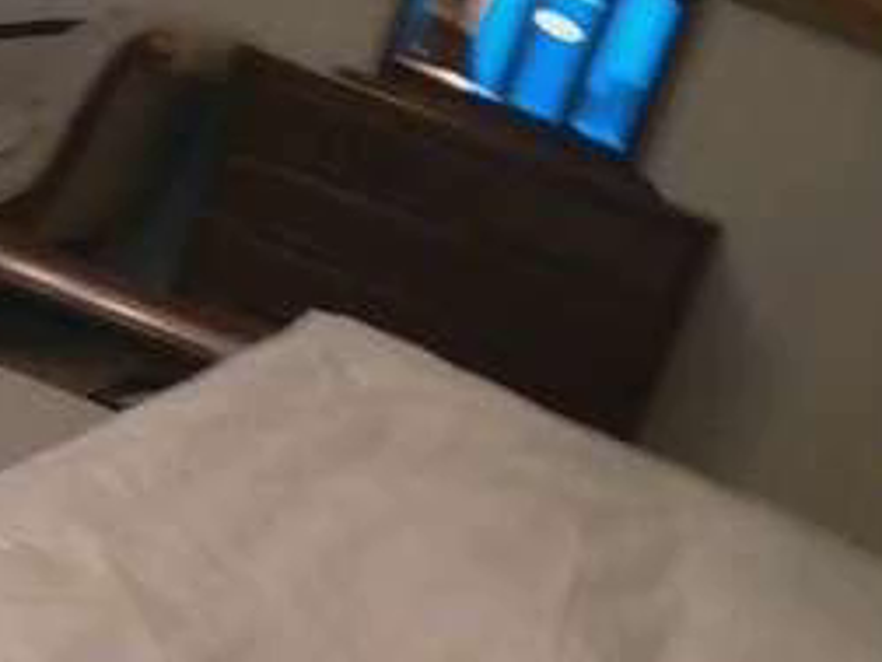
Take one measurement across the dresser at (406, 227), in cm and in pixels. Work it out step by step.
True size ≈ 110.1 cm
Edges: (216, 167), (683, 314)
Size in pixels = √((683 - 216)² + (314 - 167)²) = 490 px
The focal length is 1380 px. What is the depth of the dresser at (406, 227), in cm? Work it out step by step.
Depth = focal length × true size / size in pixels = 1380 × 110.1 / 490 = 310.1 cm
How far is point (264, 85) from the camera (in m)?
3.05
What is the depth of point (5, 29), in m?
3.55
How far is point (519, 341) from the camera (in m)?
3.13
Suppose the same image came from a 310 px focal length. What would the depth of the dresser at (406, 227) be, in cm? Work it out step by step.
Depth = focal length × true size / size in pixels = 310 × 110.1 / 490 = 69.7 cm
